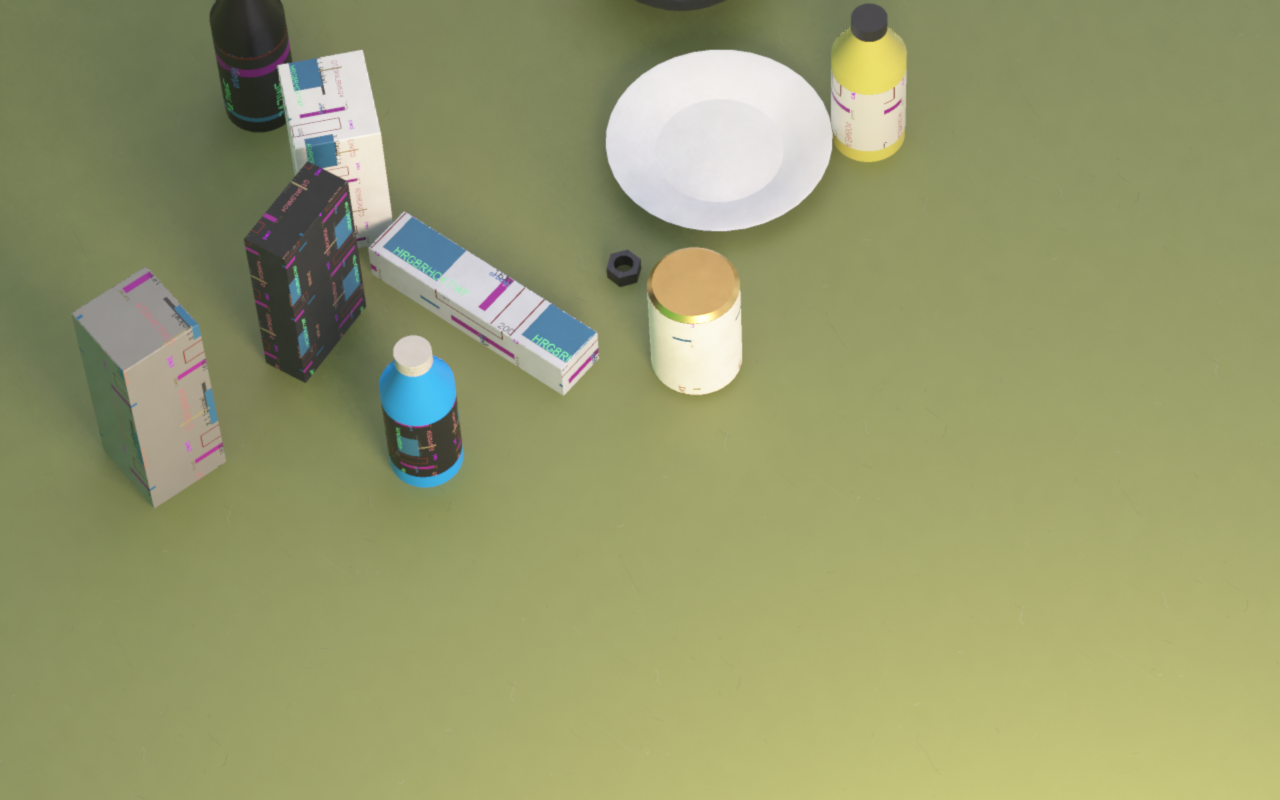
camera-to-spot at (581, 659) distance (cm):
363
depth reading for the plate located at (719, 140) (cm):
390
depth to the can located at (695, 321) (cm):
367
